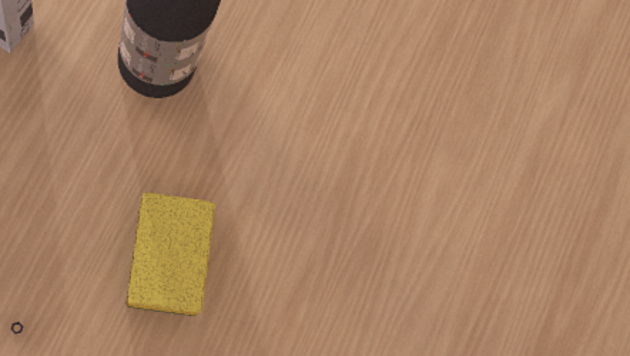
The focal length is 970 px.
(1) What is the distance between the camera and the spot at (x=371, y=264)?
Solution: 36.5 inches
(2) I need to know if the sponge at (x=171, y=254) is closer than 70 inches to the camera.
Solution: yes
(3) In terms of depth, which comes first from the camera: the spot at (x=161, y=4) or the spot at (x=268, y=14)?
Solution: the spot at (x=161, y=4)
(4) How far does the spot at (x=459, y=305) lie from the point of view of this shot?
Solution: 37.0 inches
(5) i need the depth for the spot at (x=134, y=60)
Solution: 33.0 inches
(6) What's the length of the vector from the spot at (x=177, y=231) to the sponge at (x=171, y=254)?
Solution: 0.8 inches
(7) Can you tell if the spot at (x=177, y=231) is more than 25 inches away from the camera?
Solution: yes
